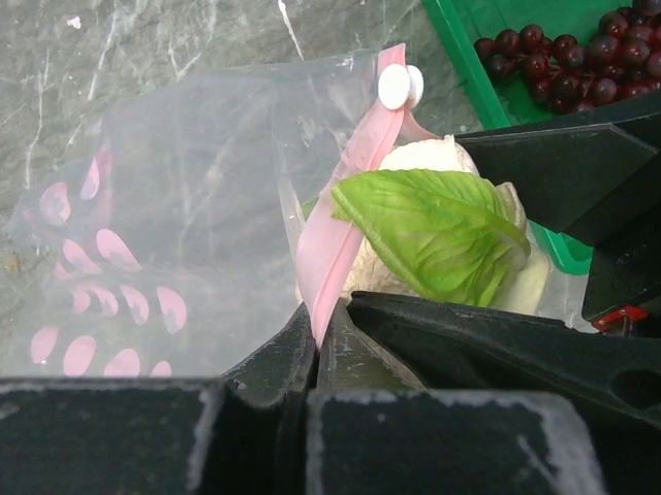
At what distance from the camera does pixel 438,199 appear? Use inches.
5.0 inches

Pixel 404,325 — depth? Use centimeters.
12.2 centimeters

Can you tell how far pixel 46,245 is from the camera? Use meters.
0.416 meters

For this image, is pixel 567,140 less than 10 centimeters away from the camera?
no

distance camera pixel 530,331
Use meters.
0.102 meters

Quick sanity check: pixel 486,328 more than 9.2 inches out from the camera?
no

